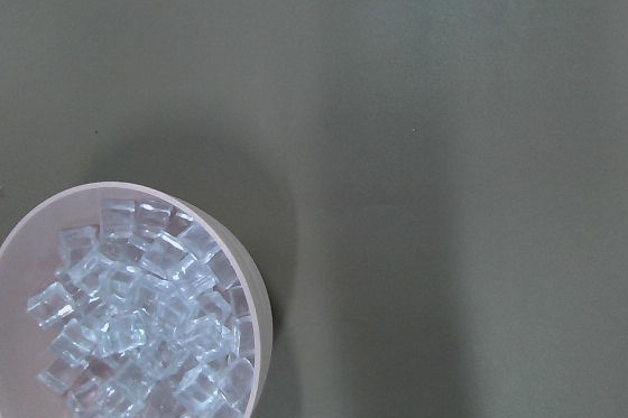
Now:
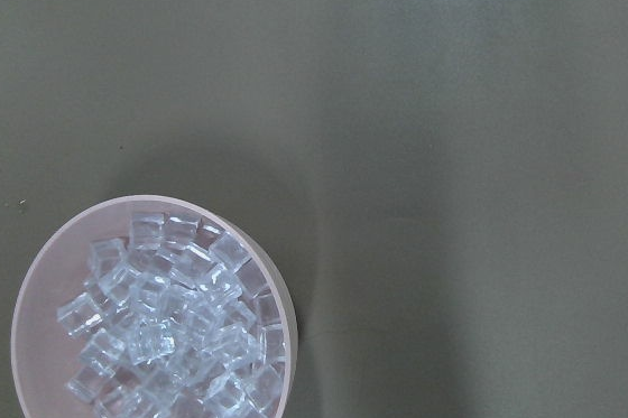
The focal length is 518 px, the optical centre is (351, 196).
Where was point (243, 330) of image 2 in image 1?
[217, 321]
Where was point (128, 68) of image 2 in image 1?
[102, 49]
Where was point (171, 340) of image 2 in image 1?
[141, 332]
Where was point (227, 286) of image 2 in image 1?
[199, 276]
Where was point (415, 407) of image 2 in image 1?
[396, 400]
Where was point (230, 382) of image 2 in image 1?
[202, 376]
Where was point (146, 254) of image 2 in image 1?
[117, 243]
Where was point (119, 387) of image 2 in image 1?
[93, 378]
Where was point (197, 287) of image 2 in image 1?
[169, 277]
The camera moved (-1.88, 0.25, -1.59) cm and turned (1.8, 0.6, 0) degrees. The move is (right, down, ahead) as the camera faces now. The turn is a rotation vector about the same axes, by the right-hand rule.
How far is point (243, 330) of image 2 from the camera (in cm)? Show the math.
In image 1: (217, 321)
Lens distortion: small
With the camera's turn undone = (217, 321) rotated by (-1.8, -0.6, 0) degrees = (210, 339)
Parallax in x = 210 - 243 = -33 px
Pixels from centre = 210 - 351 = -141 px
Depth = (focal length × move right - pixels from centre × move ahead) / parallax = (518 × (-1.88) - (-141) × (-1.59)) / (-33) = (-973.84 - 224.19) / (-33) = -1198.03 / (-33) = 36.3 cm
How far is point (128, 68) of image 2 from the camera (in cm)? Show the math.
In image 1: (102, 49)
Lens distortion: small
With the camera's turn undone = (102, 49) rotated by (-1.8, -0.6, 0) degrees = (97, 66)
Parallax in x = 97 - 128 = -31 px
Pixels from centre = 97 - 351 = -254 px
Depth = (focal length × move right - pixels from centre × move ahead) / parallax = (518 × (-1.88) - (-254) × (-1.59)) / (-31) = (-973.84 - 403.86) / (-31) = -1377.7 / (-31) = 44.4 cm
